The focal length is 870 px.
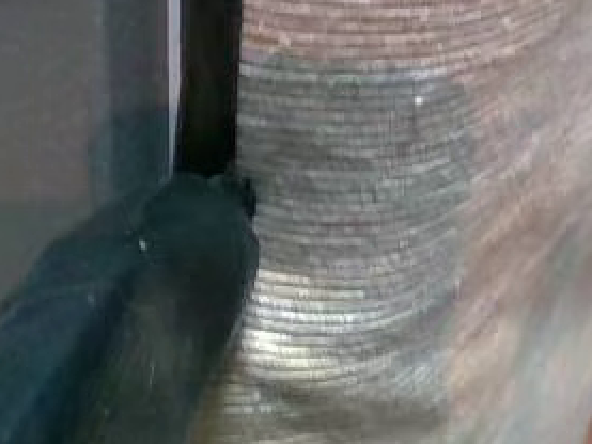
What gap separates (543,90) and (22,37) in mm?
69

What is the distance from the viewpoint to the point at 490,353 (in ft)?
0.507

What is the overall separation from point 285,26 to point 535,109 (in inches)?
1.89

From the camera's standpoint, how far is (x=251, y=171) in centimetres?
10.1

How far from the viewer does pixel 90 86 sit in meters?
0.103

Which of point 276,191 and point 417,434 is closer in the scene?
point 276,191

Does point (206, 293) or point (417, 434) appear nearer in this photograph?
point (206, 293)

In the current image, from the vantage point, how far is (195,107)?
0.099m

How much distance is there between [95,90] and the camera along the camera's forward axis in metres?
0.104

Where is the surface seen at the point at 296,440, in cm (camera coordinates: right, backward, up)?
(0.1, -12.4, -3.0)

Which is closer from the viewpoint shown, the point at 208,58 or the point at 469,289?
the point at 208,58

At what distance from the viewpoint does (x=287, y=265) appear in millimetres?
107

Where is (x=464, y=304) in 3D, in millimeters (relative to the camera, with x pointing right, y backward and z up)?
(26, -132, -13)

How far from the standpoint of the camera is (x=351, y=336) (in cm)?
11.7

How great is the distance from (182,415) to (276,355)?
0.090 feet

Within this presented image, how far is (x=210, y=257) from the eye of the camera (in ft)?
0.301

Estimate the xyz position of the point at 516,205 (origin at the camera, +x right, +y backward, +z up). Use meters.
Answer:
(0.034, -0.133, 0.002)

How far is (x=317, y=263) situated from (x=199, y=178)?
0.018 m

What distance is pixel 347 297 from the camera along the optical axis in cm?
11.3

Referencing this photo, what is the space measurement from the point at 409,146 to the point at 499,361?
2.83 inches

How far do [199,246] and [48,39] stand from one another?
1.25 inches
